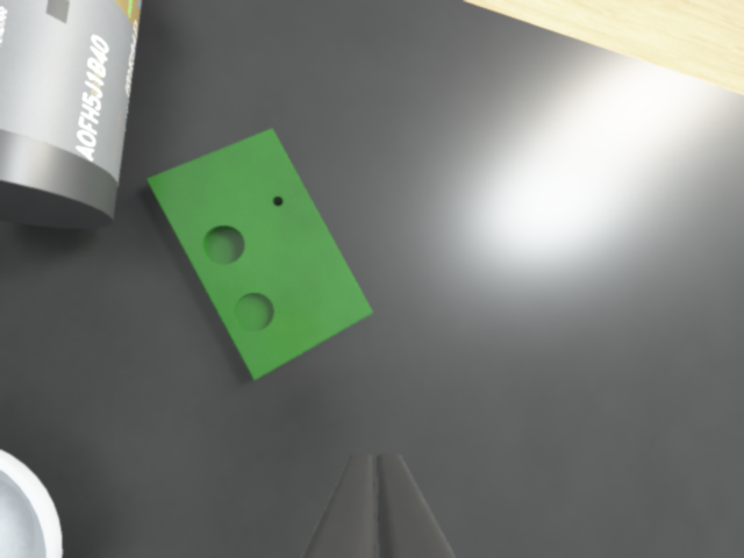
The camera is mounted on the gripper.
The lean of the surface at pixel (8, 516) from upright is 90 degrees.
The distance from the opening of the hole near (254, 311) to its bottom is 0.4cm.
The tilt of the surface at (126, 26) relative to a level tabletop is 88 degrees.
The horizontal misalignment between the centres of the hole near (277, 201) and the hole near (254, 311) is 5.2cm.
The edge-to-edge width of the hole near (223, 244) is 1.8cm.
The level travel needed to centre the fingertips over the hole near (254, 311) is 5.7cm.
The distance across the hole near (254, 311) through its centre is 1.7cm.
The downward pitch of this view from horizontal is 77 degrees.
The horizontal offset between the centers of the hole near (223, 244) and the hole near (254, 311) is 3.3cm.
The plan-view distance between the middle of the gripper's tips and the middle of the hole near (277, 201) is 9.8cm.
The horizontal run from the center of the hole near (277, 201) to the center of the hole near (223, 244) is 3.1cm.
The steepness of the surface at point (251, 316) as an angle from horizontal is 0 degrees.
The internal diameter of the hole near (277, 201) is 0.5cm.
